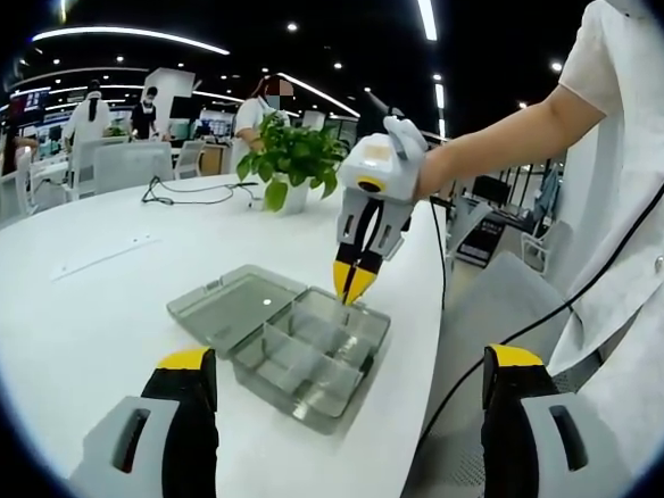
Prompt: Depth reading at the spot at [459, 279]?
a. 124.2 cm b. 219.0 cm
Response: b.

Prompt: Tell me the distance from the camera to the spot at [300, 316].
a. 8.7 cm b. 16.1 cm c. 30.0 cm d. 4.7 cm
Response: c.

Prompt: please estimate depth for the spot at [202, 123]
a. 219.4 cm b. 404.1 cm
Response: b.

